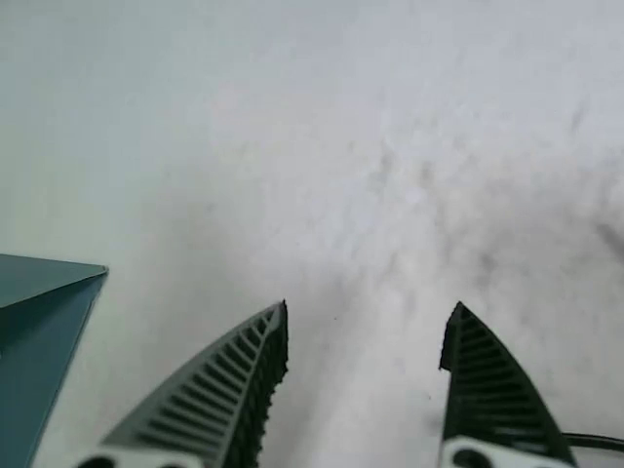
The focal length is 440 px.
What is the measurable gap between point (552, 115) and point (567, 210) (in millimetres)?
53

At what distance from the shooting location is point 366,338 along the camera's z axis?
189 mm

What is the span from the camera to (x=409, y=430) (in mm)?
171

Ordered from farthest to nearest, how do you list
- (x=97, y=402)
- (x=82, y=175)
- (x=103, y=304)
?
(x=82, y=175) > (x=103, y=304) > (x=97, y=402)

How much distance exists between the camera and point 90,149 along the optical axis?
0.900ft

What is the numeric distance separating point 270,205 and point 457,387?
0.505 feet

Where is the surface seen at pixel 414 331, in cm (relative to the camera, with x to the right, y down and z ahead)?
(4.3, 4.1, 18.7)

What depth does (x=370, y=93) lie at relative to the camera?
0.249m

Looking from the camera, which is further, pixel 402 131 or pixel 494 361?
pixel 402 131

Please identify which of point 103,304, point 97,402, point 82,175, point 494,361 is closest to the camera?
point 494,361

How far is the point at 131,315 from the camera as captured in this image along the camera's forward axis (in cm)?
21.8

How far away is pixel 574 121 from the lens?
215mm

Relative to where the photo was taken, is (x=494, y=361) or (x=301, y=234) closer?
(x=494, y=361)

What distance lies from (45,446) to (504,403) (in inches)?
7.98

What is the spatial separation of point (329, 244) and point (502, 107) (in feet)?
0.375

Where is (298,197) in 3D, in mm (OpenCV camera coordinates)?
(-7, -19, 228)

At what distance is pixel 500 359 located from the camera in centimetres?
10.0

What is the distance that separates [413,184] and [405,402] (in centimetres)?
10.1

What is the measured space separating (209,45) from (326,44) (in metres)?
0.081

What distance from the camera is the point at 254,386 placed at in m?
0.097

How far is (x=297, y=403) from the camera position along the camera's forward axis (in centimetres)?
18.4

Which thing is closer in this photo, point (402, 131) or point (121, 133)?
point (402, 131)

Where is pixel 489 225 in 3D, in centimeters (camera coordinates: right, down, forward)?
(8.0, -0.4, 20.0)
